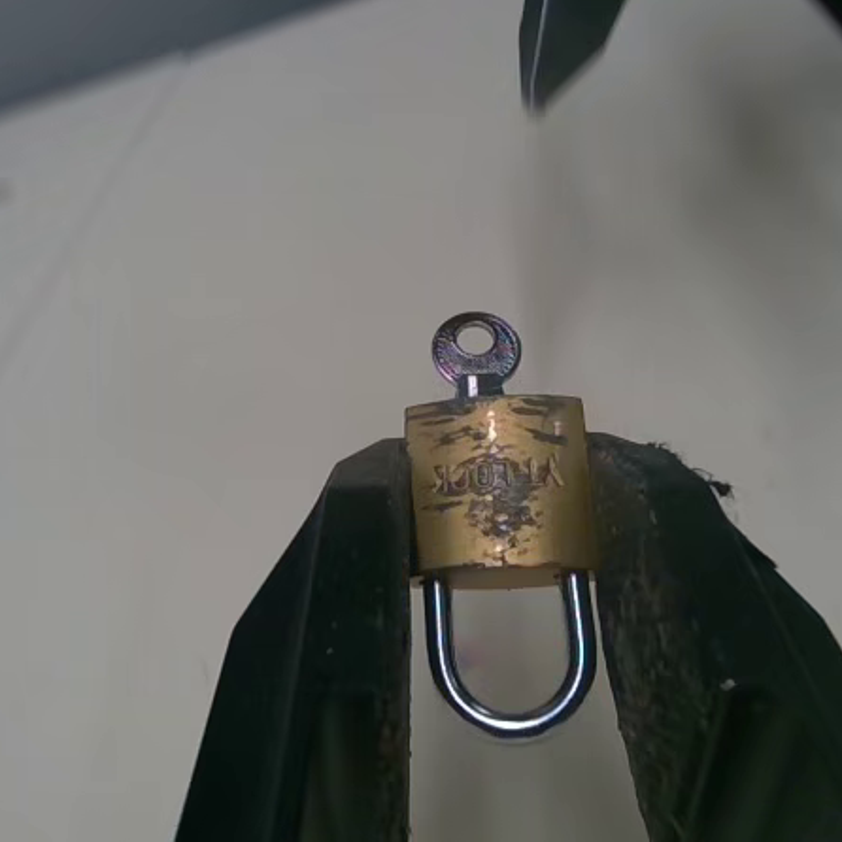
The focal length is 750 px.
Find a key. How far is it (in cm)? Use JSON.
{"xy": [474, 355], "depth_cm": 10.3}
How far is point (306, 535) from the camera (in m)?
0.074
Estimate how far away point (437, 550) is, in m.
0.087
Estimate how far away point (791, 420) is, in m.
0.196
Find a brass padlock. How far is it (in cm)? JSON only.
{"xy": [499, 486], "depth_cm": 8.7}
